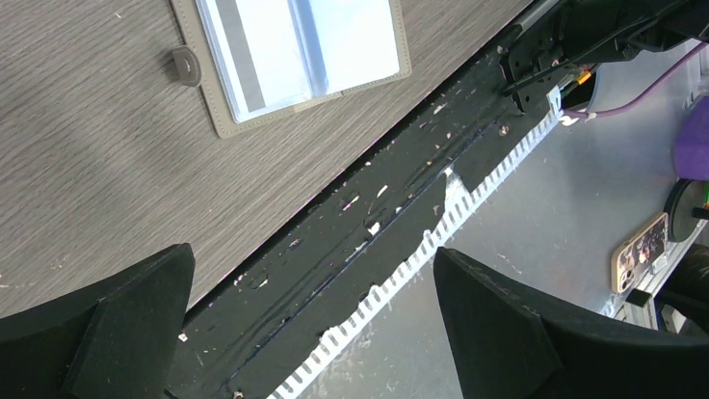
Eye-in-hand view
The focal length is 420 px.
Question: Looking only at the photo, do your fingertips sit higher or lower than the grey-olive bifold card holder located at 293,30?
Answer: lower

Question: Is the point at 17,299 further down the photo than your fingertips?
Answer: yes

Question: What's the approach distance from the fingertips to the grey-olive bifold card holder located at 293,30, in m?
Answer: about 0.184 m

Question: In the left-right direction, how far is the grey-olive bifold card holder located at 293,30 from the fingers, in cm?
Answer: left 1.4 cm

